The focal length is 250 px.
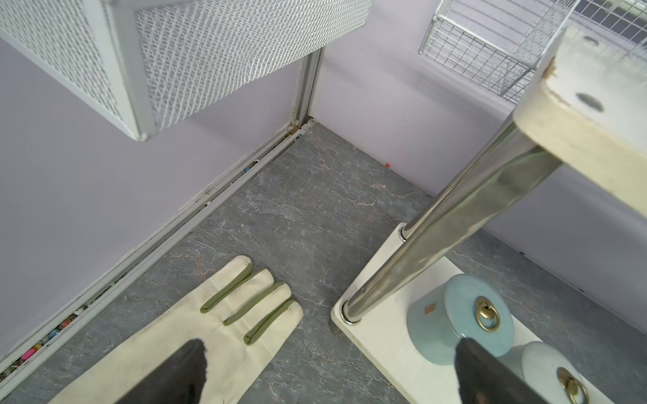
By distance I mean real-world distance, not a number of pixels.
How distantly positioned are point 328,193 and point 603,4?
44.3 centimetres

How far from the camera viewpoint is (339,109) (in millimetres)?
606

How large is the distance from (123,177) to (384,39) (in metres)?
0.470

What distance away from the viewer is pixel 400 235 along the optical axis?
0.410 meters

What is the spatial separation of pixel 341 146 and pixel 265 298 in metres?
0.376

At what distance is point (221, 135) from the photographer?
0.446m

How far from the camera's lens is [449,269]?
0.398 meters

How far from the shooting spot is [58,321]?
0.297 meters

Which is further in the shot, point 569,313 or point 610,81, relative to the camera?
point 569,313

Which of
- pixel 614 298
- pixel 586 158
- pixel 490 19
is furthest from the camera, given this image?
pixel 614 298

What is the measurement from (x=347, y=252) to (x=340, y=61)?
371 mm

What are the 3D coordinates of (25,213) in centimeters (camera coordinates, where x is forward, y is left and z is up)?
(24.4, 28.4, -1.1)

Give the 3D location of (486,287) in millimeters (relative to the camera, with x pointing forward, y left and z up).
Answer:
(282, -182, -89)

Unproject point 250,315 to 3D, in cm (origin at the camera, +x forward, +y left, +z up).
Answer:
(33.3, 9.6, -14.1)

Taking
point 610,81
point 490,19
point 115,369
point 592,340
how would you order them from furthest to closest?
point 592,340 → point 490,19 → point 115,369 → point 610,81

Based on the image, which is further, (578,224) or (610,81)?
(578,224)

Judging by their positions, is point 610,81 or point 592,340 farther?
point 592,340

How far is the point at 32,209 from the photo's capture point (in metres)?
0.247

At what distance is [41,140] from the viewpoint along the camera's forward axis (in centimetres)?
23.0

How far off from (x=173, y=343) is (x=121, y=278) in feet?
0.391

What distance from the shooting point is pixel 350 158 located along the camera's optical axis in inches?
23.14

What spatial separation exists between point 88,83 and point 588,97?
0.210 m

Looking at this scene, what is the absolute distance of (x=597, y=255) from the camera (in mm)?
513
